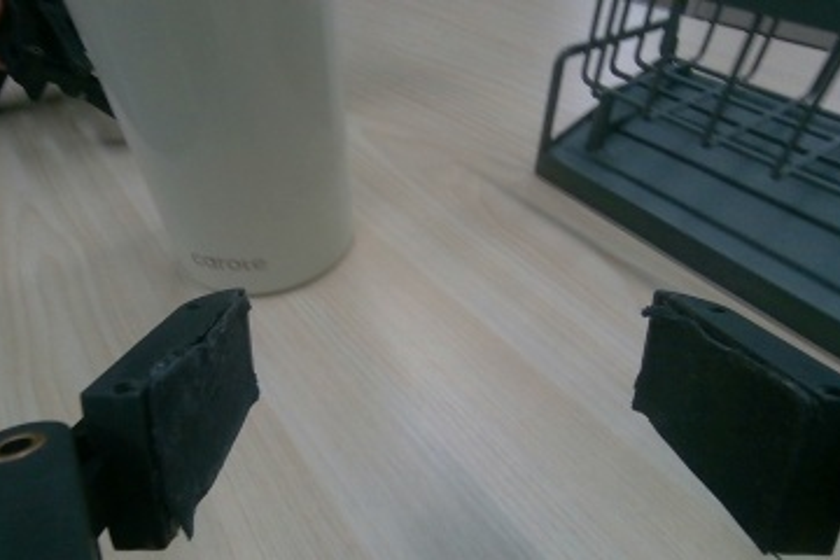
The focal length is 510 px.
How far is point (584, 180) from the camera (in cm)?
24.2
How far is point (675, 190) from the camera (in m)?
0.222
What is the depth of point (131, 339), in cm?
18.7
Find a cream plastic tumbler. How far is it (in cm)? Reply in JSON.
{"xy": [218, 75], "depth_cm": 14.3}
